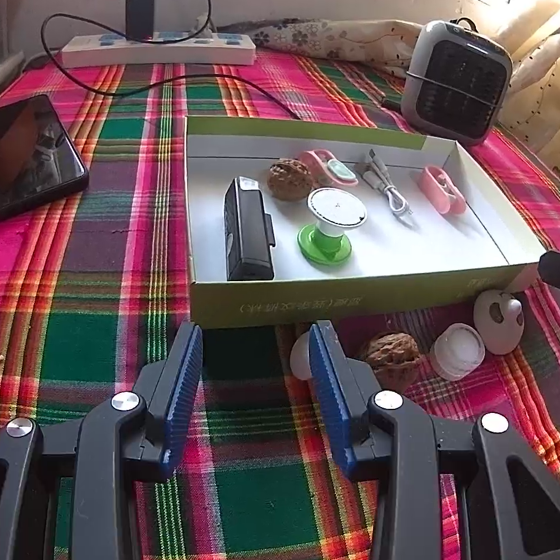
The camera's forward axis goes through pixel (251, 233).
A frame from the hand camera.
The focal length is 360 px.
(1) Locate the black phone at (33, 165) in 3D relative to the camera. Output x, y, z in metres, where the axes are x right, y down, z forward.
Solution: (-0.157, -0.053, 0.220)
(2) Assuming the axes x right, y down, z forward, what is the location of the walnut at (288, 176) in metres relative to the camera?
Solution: (0.022, -0.040, 0.227)
